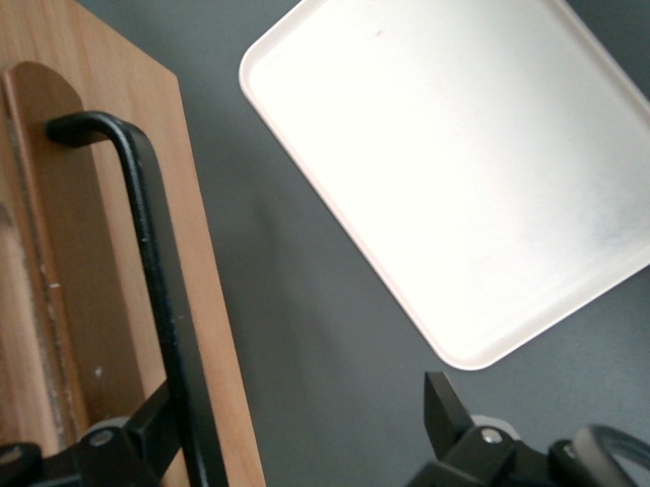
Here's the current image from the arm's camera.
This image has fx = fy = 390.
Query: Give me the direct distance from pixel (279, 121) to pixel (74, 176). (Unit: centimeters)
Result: About 26 cm.
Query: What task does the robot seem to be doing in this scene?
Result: It seems to be reaching for the black handle to open or close the wooden door or drawer.
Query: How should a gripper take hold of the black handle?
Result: Close the fingers around the bar, then pull gently.
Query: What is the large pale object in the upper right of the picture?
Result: It is a white, shallow tray with rounded corners.
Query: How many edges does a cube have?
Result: Twelve edges
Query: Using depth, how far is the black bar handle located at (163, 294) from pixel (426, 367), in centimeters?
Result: About 31 cm.
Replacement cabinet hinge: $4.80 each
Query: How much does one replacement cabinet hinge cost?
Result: One replacement cabinet hinge costs $4.80.
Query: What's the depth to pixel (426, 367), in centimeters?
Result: About 38 cm.
